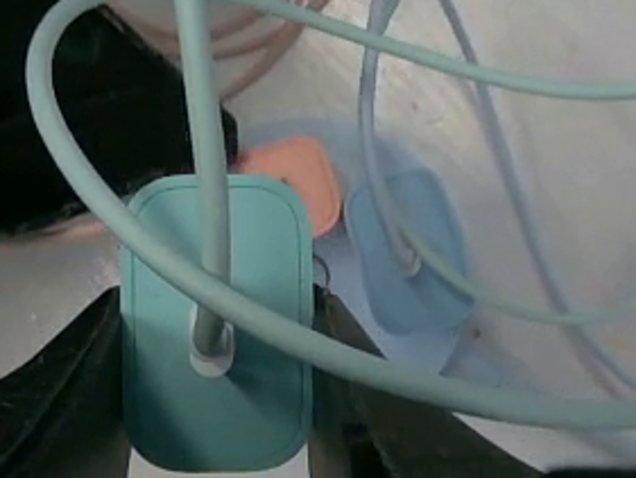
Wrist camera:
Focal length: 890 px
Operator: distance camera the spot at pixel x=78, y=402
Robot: Close to 9.5 cm.
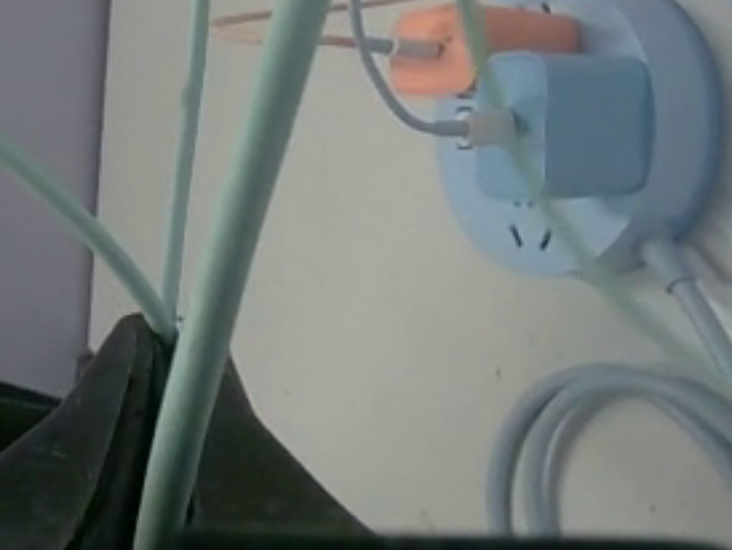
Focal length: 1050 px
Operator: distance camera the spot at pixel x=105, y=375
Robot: Close to 11.4 cm.
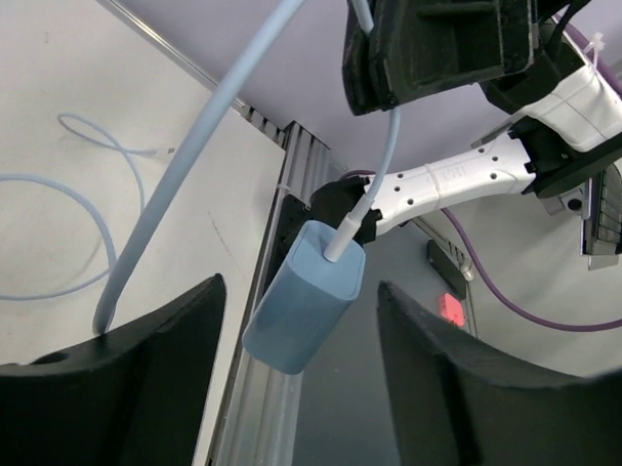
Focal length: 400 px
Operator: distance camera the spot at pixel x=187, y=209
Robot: Close to 49.1 cm.
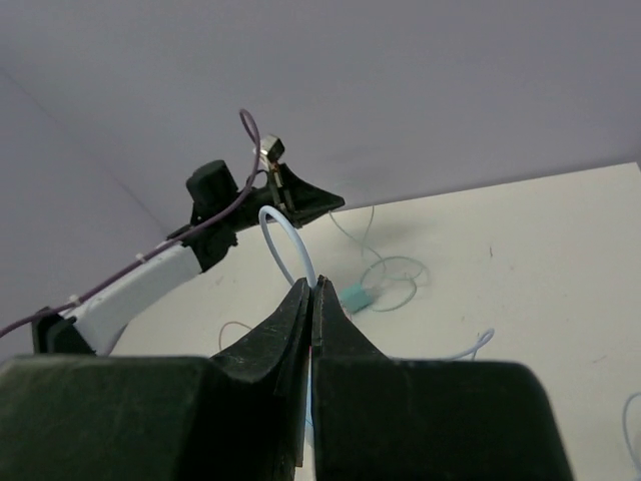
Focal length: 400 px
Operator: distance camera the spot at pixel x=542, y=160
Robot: Close to 72.5 cm.
